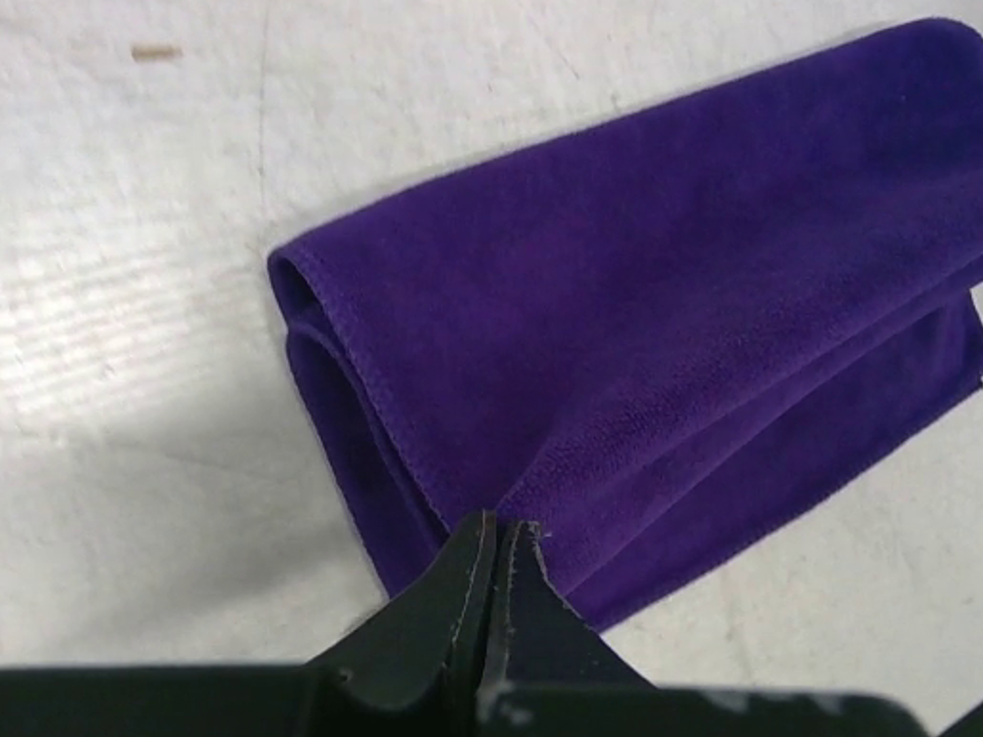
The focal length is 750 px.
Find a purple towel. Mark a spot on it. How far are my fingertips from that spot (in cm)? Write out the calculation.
Where the fingertips would meet: at (497, 536), depth ≈ 14.9 cm
Purple towel: at (478, 356), depth ≈ 23.2 cm
Ahead = object depth - fingertip depth = 23.2 - 14.9 = 8.3 cm
Right of the fingertips ≈ -0.9 cm
Down from the fingertips ≈ -4.6 cm
Total distance = √(ahead² + right² + down²) = √(8.3² + (-0.9)² + (-4.6)²) = 9.5 cm
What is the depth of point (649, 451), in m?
0.181
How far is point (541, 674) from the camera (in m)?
0.075
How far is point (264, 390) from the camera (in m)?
0.216
